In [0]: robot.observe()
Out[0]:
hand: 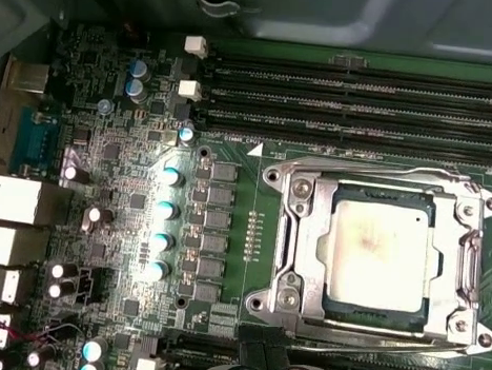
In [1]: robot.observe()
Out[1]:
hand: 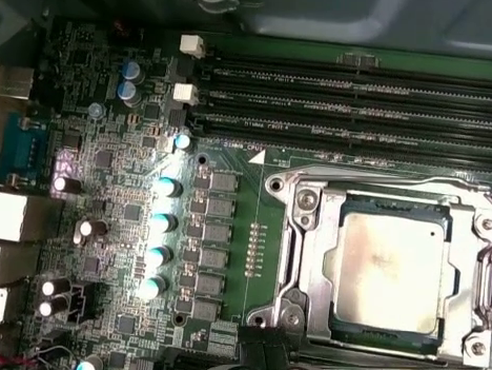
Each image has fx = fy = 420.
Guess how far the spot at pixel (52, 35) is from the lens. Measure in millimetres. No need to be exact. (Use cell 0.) Seen from the camera, the spot at pixel (52, 35) lies at a depth of 193mm.
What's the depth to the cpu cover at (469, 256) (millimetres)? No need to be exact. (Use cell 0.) The camera is separated from the cpu cover at (469, 256) by 174mm.
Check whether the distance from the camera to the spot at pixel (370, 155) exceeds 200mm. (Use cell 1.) no
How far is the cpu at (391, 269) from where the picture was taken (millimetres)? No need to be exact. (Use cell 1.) From the lens, the cpu at (391, 269) is about 162mm away.
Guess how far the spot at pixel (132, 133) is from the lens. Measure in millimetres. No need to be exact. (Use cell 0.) The spot at pixel (132, 133) is at a depth of 191mm.
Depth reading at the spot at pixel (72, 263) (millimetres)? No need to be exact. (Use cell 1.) The camera's distance to the spot at pixel (72, 263) comes out to 176mm.
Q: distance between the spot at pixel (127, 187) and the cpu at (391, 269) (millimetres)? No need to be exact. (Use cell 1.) A straight line from the spot at pixel (127, 187) to the cpu at (391, 269) would be 111mm long.
